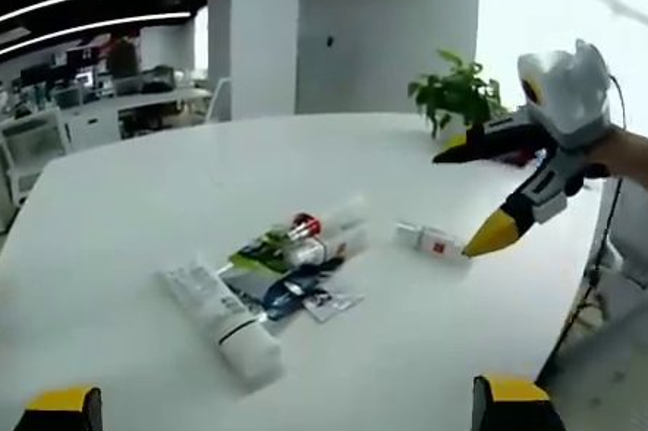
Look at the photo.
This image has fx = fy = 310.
When adding a border on one side to centre the potted plant, which side is left without a border, right or left?
[A] right
[B] left
[B] left
Which direction, right or left, would you tug the potted plant to get it nearer the middle of the image?
[A] left
[B] right
[A] left
